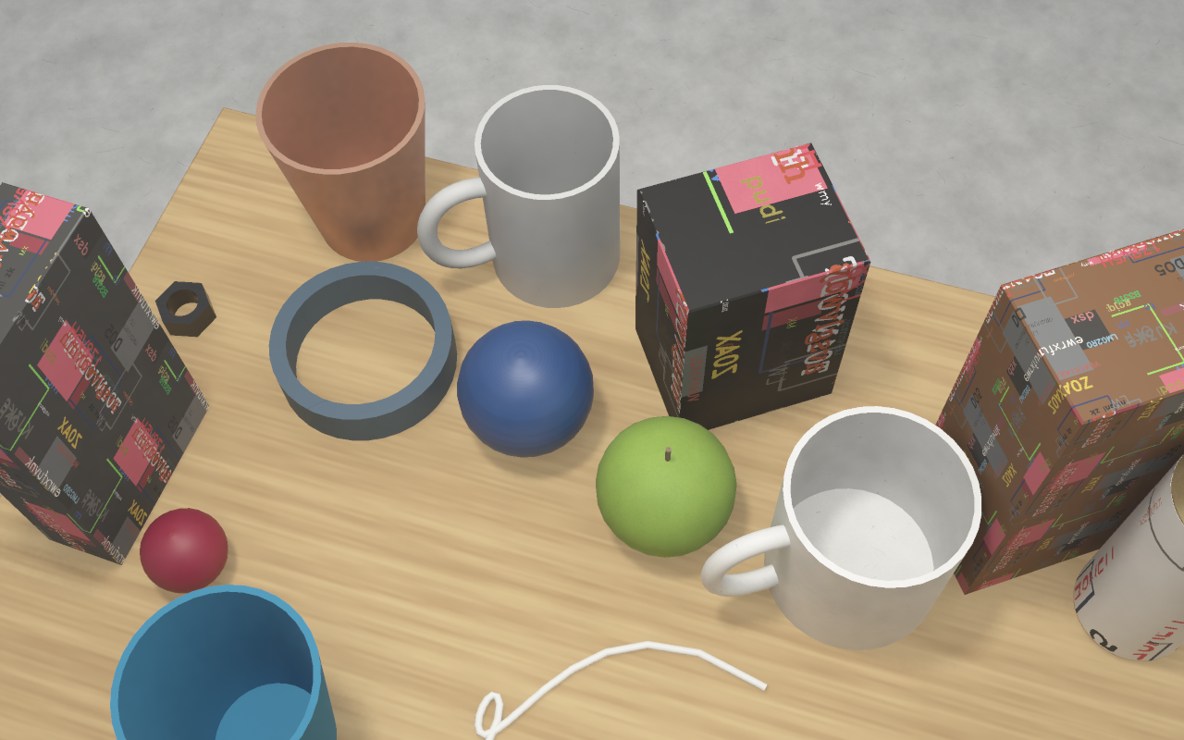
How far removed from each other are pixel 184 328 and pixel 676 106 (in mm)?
1095

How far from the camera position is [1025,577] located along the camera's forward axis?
620 millimetres

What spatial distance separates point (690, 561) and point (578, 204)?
0.179m

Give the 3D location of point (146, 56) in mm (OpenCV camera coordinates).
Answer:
(-595, -418, 1746)

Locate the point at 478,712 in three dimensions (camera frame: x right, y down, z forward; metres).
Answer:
(-0.051, 0.155, 0.592)

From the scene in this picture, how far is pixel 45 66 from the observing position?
5.714ft

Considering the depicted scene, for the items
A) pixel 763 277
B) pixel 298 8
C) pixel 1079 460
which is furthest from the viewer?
pixel 298 8

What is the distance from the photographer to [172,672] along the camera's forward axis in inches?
21.47

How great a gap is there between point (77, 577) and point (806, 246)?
0.380 meters

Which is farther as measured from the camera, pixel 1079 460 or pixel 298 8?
pixel 298 8

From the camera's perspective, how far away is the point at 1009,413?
511 millimetres

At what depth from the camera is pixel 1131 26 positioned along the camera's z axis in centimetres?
173.3

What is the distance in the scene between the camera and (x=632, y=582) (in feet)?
2.046

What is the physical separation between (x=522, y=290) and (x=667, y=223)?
14.0 cm

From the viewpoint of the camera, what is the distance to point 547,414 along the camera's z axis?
60.8cm

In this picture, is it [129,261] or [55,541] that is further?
[129,261]

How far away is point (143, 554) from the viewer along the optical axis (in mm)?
602

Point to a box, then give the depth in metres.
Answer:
[746, 286], 0.556 metres
